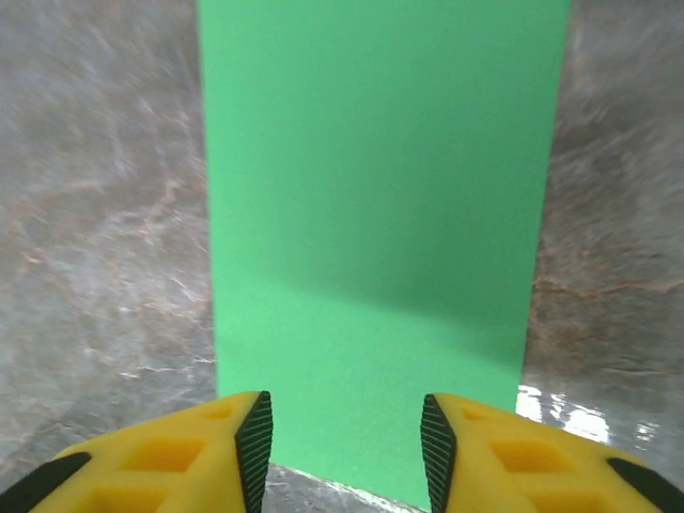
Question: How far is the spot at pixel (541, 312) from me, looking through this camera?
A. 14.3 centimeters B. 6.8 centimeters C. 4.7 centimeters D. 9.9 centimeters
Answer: D

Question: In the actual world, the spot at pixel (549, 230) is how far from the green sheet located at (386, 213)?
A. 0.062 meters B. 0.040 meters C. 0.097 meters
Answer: B

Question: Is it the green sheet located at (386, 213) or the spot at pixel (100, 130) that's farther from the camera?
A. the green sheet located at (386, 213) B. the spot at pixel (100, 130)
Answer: B

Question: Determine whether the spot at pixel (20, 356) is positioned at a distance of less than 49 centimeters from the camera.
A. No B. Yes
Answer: B

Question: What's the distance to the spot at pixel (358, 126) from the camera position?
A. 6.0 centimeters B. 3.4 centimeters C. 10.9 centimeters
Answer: C

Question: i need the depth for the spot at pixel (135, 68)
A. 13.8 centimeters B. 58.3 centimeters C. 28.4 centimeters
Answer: A

